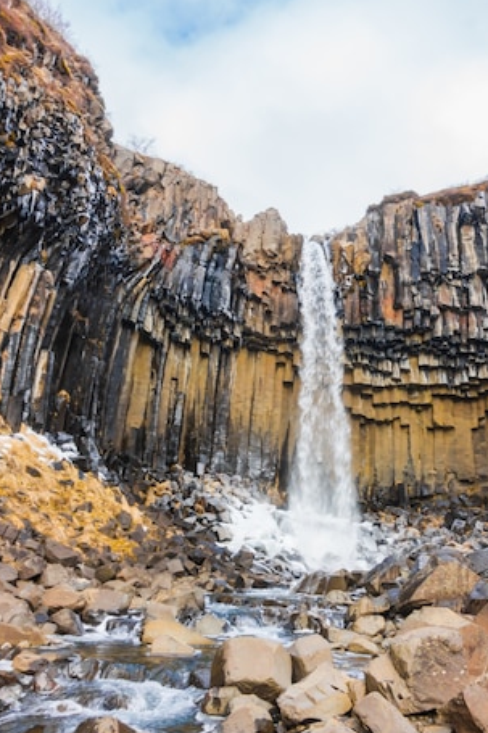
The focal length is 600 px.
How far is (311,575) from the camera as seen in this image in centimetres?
1404

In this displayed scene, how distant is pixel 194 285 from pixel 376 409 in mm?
10085

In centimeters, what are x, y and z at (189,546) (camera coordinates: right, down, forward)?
(-136, 453, 1510)

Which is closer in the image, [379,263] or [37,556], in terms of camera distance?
[37,556]

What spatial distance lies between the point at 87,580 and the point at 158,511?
6825 mm

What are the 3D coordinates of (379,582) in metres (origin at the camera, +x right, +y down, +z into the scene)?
(2.76, 4.39, 12.00)

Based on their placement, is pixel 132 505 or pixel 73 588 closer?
pixel 73 588

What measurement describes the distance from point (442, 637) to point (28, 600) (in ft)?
21.1

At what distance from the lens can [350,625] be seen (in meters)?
9.61

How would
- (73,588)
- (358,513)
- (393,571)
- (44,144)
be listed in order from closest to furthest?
1. (73,588)
2. (393,571)
3. (44,144)
4. (358,513)

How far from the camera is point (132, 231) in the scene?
2093 centimetres

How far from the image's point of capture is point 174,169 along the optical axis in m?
25.6

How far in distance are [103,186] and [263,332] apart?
9.57 m

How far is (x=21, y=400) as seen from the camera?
51.2ft

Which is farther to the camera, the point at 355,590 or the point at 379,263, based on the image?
the point at 379,263

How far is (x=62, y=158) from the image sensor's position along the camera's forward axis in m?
16.5

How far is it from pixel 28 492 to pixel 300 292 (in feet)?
53.2

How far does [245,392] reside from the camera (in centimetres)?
2504

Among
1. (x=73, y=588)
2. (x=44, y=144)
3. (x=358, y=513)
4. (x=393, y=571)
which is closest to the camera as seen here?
(x=73, y=588)

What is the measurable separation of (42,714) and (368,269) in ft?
75.1

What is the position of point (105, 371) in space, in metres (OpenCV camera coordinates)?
(-4.56, 0.16, 20.04)

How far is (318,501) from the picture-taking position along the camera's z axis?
25.0 metres

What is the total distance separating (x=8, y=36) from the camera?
17.3 m
